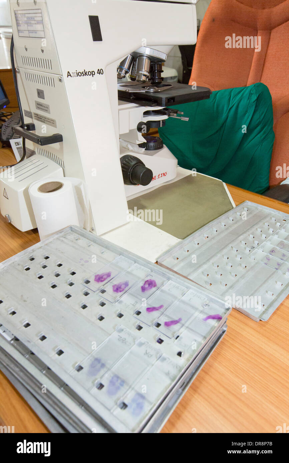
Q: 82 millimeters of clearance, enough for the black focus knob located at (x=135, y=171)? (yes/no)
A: yes
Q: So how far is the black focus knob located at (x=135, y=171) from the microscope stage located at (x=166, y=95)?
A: approx. 157 millimeters
